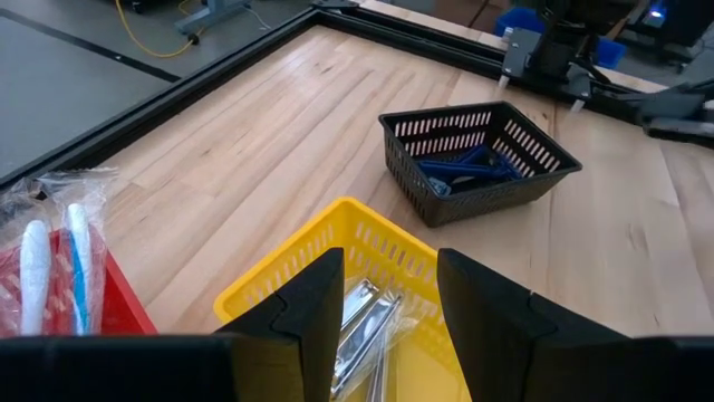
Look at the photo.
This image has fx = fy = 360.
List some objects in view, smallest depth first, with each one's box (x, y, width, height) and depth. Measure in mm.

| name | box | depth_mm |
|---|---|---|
| wrapped toothbrush | [0, 180, 54, 157] | 178 |
| red plastic basket | [0, 232, 157, 103] | 178 |
| wrapped toothbrush | [38, 169, 77, 166] | 198 |
| yellow plastic basket | [214, 198, 256, 204] | 230 |
| black plastic basket | [379, 102, 203, 125] | 369 |

